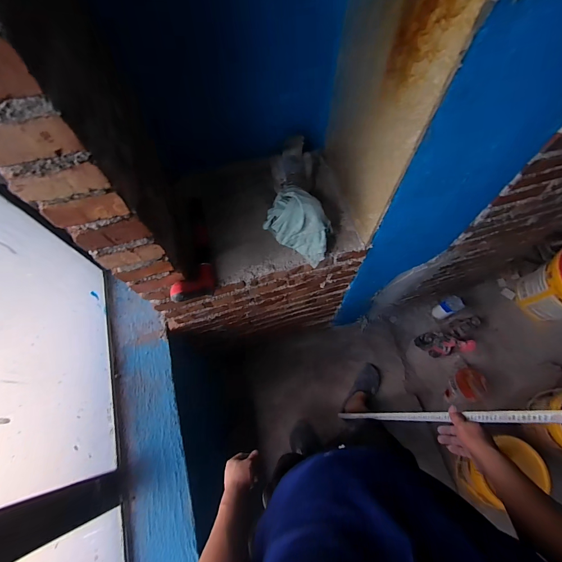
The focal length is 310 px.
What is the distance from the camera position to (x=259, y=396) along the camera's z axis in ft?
4.72

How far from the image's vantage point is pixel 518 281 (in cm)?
165.5

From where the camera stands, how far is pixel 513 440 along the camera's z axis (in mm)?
1164

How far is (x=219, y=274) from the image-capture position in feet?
2.52

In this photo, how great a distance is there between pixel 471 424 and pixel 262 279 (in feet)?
1.79

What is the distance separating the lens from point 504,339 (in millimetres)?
1591

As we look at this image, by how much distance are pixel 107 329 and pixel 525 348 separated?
184.5cm

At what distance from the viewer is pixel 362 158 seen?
27.34 inches

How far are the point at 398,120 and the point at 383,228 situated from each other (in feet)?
0.84

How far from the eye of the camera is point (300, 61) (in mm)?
750

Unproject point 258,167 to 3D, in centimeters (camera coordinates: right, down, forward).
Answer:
(-6.2, -30.8, 85.0)

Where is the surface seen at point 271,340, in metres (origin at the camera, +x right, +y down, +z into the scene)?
(-0.044, 0.284, 1.493)

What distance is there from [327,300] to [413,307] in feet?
2.27

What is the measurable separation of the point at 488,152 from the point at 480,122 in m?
0.10

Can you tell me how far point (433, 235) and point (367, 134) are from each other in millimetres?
372

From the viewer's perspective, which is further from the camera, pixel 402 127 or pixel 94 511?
pixel 94 511

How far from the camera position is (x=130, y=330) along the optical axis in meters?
0.92

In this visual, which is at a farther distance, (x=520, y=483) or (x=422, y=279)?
(x=422, y=279)

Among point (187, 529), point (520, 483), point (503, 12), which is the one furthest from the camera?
point (187, 529)

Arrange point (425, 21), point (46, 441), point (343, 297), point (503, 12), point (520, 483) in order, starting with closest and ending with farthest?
point (503, 12), point (425, 21), point (520, 483), point (46, 441), point (343, 297)

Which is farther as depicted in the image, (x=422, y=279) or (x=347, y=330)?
(x=347, y=330)

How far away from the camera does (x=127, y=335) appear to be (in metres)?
0.91

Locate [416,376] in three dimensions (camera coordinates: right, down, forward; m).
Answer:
(0.634, 0.447, 1.475)
